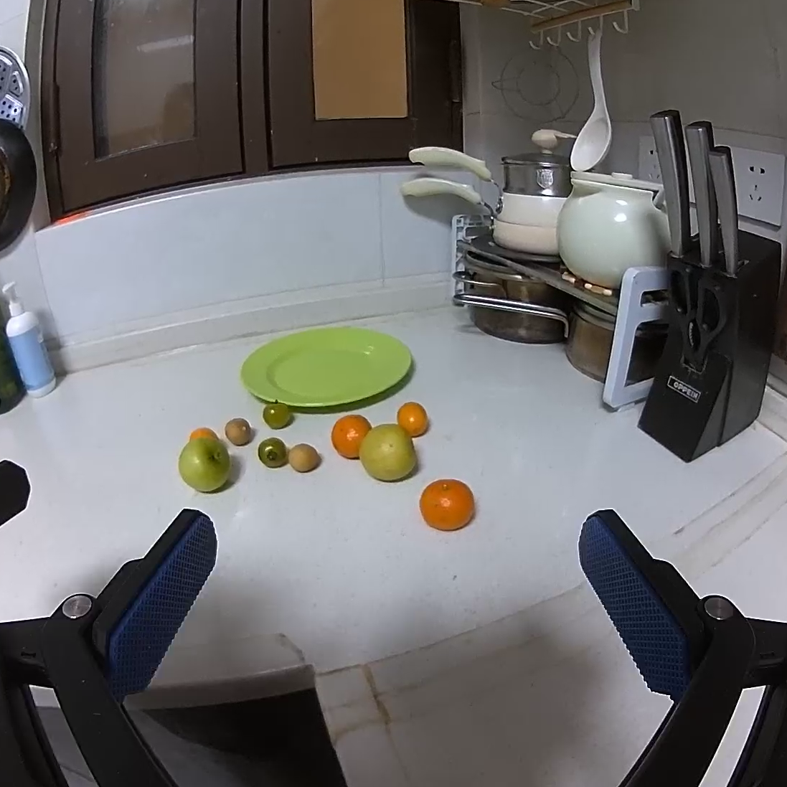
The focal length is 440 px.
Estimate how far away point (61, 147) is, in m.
0.513
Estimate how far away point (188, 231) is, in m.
0.614
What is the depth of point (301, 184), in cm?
64.4
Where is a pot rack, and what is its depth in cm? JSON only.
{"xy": [632, 338], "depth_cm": 42.6}
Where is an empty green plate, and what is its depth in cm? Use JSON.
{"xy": [327, 365], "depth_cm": 59.5}
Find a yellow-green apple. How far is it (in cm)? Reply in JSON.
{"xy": [388, 453], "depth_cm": 37.2}
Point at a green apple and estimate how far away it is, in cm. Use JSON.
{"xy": [204, 463], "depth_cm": 35.9}
